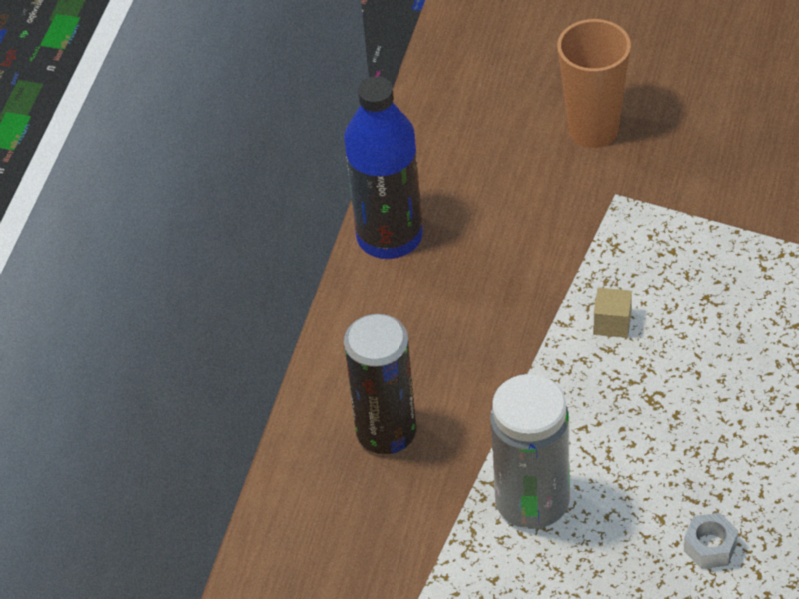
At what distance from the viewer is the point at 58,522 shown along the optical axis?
218.7cm

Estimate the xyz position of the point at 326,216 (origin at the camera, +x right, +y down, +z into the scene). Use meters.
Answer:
(-0.092, -0.104, 2.955)

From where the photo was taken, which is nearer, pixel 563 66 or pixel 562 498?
pixel 562 498

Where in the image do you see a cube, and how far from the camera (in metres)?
(612,312), 2.049 metres

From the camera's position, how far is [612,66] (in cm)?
212.5

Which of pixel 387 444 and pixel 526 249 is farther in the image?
pixel 526 249

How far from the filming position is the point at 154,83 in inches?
88.11

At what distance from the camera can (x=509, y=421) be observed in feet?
6.064

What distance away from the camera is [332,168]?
294.3cm

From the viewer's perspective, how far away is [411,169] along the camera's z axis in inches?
81.67

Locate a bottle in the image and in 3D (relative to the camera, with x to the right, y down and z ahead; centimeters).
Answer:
(383, 174), at (-1.4, -10.9, 205.7)

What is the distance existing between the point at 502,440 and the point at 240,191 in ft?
2.592

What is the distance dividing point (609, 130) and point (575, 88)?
0.228 ft

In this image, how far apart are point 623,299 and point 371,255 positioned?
0.798ft

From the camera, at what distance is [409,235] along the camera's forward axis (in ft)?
6.995

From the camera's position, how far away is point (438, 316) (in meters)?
2.101

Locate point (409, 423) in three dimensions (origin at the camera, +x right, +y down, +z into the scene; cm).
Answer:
(0.9, 10.5, 198.9)

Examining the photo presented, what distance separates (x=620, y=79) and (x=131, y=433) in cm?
61.0

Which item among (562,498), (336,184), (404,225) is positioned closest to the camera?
(562,498)
